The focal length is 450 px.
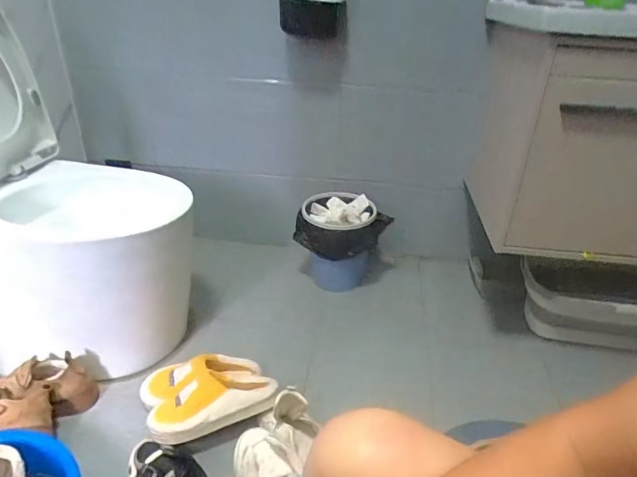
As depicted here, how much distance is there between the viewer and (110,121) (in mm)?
1461

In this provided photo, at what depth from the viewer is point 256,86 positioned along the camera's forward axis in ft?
4.46

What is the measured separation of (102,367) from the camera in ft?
3.39

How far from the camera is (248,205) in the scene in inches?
60.90

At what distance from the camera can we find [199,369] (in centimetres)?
93.6

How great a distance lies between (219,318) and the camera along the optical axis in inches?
47.36

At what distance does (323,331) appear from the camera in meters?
1.28

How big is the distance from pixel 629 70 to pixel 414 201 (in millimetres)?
677

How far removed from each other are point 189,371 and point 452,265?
0.85m

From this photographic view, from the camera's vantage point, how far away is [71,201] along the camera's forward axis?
42.53 inches

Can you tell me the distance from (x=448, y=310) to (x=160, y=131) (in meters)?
1.07

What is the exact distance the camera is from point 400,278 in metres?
1.39

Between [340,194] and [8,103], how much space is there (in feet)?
2.82

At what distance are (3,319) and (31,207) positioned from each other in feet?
0.84

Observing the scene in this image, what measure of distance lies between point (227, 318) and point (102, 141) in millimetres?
751

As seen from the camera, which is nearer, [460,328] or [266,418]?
[266,418]

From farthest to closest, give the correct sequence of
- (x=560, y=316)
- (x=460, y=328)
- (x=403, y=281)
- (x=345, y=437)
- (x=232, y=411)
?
(x=403, y=281), (x=460, y=328), (x=560, y=316), (x=232, y=411), (x=345, y=437)

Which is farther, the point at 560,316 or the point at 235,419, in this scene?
the point at 560,316

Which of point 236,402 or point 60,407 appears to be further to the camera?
point 60,407

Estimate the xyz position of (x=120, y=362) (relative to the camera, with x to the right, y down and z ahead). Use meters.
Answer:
(-0.466, 0.294, 1.087)

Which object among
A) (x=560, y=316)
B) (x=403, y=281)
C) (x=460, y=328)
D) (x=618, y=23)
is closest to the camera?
(x=618, y=23)

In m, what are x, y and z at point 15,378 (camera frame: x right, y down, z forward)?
(-0.591, 0.275, 0.910)

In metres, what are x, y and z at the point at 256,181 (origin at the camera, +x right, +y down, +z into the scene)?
(-0.195, -0.181, 1.428)
